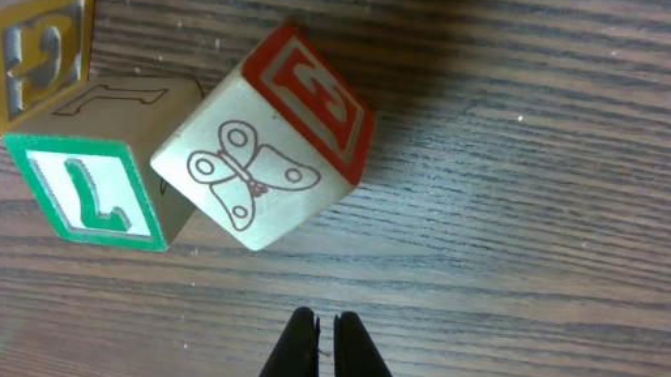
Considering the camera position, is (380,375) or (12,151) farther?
(12,151)

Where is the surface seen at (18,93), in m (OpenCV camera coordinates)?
(-0.066, -0.020, 0.087)

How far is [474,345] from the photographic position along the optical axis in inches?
5.71

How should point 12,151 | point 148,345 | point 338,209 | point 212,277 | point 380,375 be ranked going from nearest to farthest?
point 380,375, point 12,151, point 338,209, point 212,277, point 148,345

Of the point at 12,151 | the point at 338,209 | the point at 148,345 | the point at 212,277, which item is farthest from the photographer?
the point at 148,345

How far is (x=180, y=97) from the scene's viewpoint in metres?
0.097

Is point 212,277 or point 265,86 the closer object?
point 265,86

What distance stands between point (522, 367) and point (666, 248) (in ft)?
0.213

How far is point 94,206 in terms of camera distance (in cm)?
9.2

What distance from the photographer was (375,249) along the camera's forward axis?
127mm

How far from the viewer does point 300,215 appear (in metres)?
0.082

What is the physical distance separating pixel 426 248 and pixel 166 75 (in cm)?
8.4

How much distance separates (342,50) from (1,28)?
6.3 cm

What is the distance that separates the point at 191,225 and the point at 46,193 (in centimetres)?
4.7

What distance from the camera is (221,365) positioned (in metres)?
0.187

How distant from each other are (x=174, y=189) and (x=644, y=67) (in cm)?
10.1

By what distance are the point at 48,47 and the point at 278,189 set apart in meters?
0.060

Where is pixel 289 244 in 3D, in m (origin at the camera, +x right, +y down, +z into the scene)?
(-0.014, 0.017, 0.132)

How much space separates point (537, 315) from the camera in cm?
13.0

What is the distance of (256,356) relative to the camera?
0.177 m

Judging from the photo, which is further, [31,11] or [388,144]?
[388,144]

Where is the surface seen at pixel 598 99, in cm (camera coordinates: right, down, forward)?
(5.5, -1.9, 8.8)

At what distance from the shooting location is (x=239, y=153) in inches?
2.99
